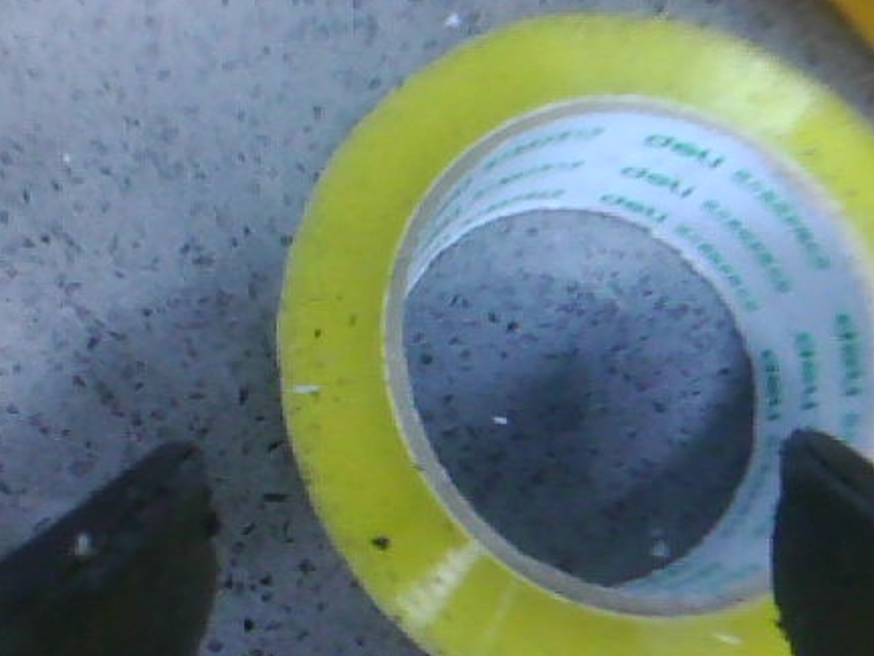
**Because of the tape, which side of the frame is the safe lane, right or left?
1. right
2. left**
2

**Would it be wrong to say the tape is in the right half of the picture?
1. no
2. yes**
1

